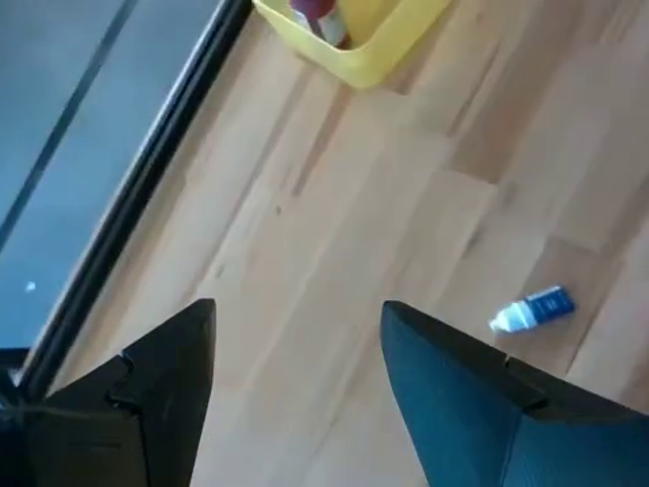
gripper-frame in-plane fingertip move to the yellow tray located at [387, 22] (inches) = 3 to the right / 4 up
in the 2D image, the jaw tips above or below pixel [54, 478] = above
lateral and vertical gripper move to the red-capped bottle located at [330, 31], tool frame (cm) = 4 to the right / 10 up
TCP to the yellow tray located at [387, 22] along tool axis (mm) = 262
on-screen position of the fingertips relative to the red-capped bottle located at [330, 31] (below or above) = below
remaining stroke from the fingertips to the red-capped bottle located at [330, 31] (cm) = 29
